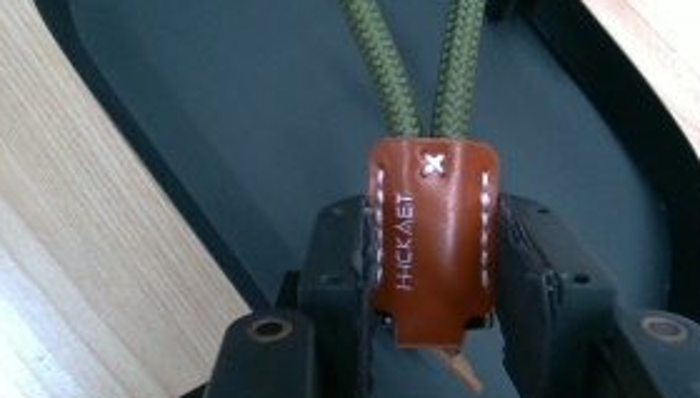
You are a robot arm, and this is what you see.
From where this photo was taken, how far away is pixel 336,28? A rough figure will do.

22 cm

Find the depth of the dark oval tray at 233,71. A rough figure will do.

21 cm

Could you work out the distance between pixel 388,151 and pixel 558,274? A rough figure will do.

3 cm

